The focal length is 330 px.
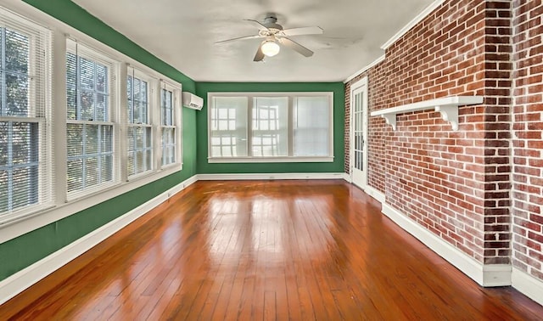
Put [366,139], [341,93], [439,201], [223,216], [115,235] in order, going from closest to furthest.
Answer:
[439,201], [115,235], [223,216], [366,139], [341,93]

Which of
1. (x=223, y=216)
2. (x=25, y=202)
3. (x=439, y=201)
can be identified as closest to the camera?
(x=25, y=202)

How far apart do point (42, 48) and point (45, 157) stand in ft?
3.04

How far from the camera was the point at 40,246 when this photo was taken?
9.04ft

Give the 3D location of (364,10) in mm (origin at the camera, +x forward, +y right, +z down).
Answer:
(3506, 987, -1591)

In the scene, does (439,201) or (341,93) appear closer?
(439,201)

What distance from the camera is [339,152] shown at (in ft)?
28.1

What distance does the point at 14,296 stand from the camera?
2416 mm

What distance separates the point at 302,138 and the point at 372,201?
127 inches

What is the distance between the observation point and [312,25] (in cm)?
398

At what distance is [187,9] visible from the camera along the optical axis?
3.46 m

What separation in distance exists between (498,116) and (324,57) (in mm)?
3486

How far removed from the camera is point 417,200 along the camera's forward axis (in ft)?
12.3

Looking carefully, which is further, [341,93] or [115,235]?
[341,93]

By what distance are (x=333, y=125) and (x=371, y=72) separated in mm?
2407

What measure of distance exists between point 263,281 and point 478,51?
2.53 metres

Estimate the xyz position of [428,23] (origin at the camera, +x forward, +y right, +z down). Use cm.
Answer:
(349, 167, -145)

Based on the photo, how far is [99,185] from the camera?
3.79 meters

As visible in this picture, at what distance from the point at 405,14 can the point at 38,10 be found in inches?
138

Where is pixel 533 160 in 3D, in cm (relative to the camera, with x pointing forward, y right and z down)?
(236, 187, 0)

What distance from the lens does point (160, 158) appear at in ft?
18.7

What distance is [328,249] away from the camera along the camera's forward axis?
11.2 feet

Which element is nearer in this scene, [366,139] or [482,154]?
[482,154]
